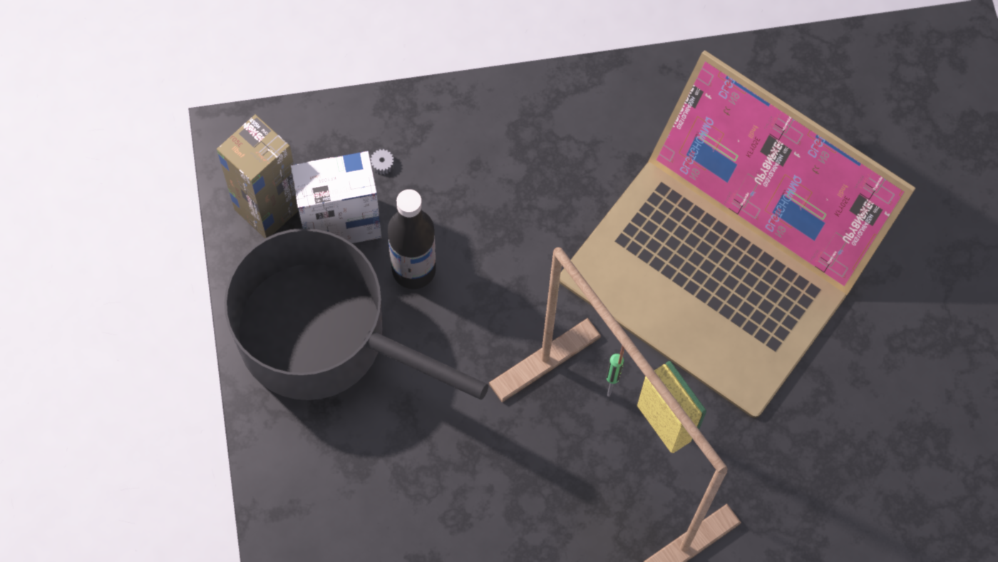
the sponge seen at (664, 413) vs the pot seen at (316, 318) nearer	The sponge.
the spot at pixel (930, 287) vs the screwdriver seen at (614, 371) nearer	The screwdriver seen at (614, 371).
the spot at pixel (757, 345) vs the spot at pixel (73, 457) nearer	The spot at pixel (757, 345).
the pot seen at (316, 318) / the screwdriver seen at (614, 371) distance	1.6 ft.
